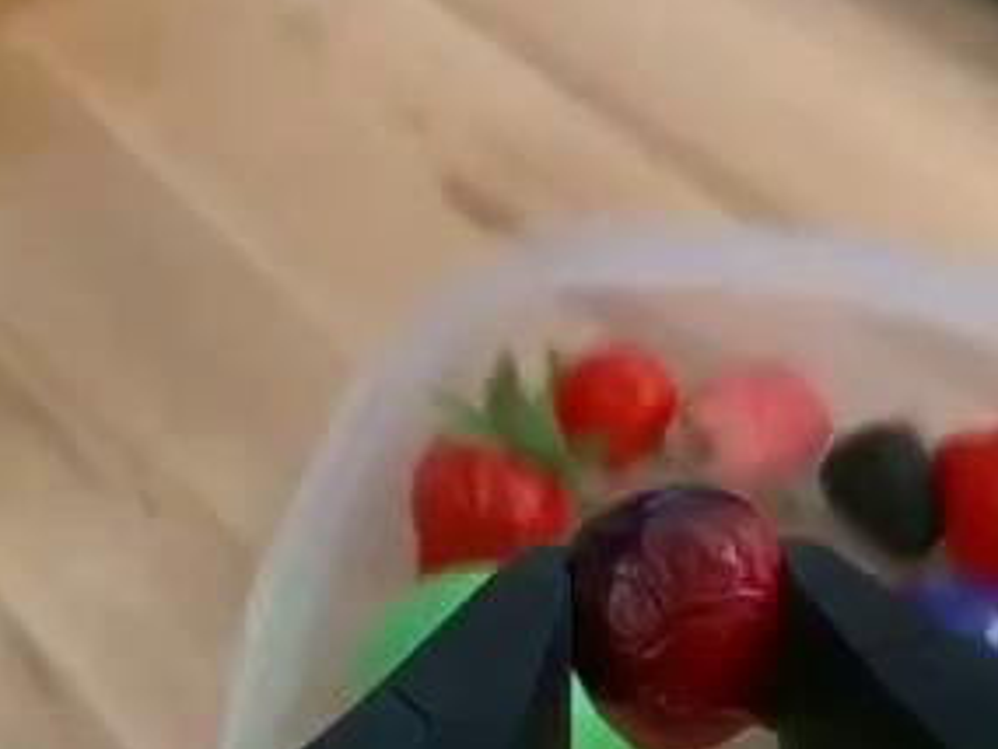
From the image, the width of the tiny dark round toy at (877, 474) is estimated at 20 mm.
